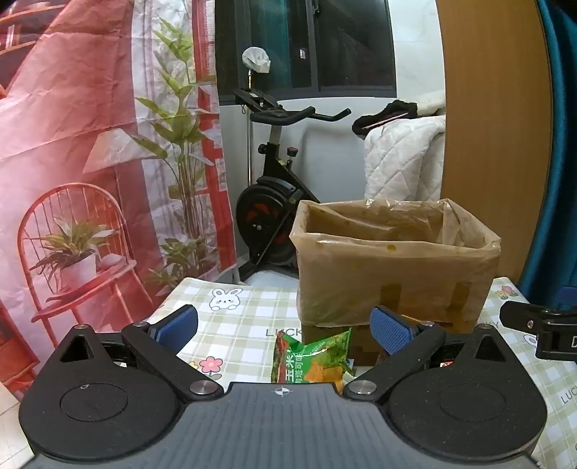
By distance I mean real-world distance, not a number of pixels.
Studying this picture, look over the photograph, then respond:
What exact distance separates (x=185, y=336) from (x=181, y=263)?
1.003 metres

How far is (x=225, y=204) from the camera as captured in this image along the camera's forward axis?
116.9cm

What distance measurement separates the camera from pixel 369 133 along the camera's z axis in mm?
915

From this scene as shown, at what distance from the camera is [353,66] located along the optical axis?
1193mm

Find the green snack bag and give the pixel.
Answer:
[310,361]

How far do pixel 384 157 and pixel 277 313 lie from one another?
0.622 meters

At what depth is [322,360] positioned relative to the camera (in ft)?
0.972

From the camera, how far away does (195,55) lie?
2.699ft

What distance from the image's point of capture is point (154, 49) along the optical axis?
685 mm

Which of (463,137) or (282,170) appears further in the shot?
(282,170)

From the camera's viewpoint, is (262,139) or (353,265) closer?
(353,265)

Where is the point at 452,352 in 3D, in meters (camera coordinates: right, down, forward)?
(0.062, 0.040, 0.079)

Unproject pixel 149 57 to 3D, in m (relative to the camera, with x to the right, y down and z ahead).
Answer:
(-0.465, -0.643, 0.682)

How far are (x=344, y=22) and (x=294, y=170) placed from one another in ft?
3.142

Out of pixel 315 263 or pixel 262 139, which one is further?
pixel 262 139

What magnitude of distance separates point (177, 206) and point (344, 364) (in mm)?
878

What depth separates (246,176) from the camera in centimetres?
164.2

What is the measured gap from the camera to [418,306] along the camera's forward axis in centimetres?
32.6
